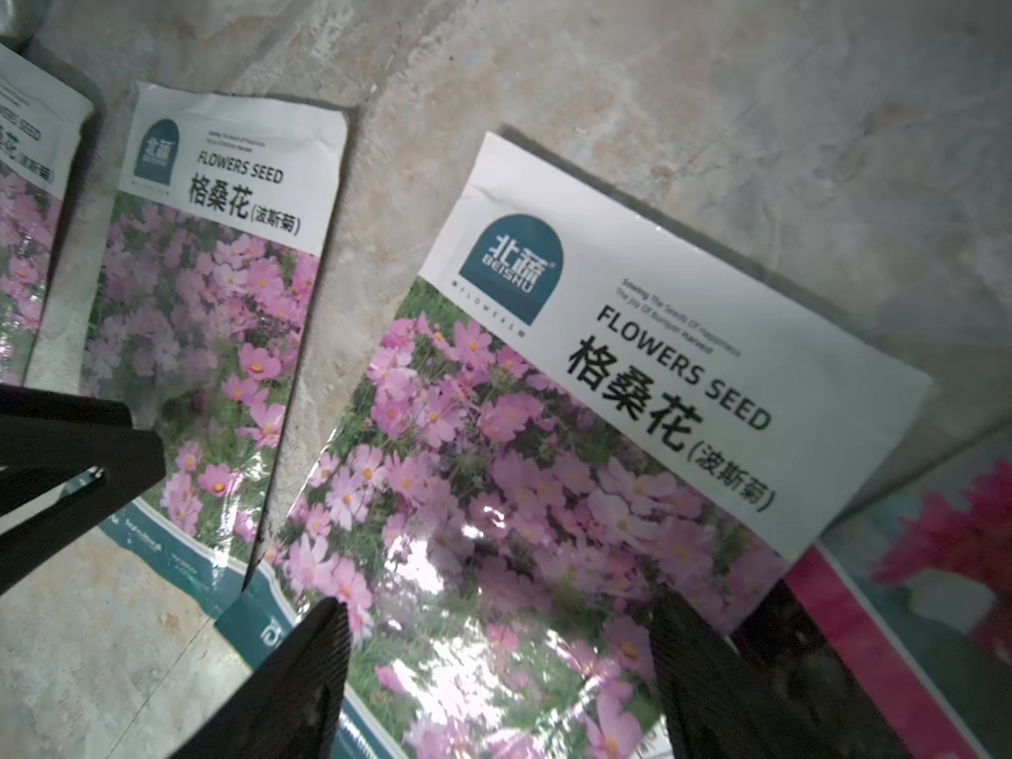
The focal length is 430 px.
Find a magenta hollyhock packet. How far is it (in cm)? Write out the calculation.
Position in the image: (232, 164)
Endpoints: (148, 562), (246, 97)
Span in pixels = sqrt((246 - 148)^2 + (562 - 97)^2) = 475 px
Physical span: about 16.9 cm
Distance = focal length * physical span / span in pixels = 430 * 16.9 / 475 = 15.3 cm
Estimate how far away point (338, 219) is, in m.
0.138
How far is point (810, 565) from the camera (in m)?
0.091
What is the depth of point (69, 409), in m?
0.125
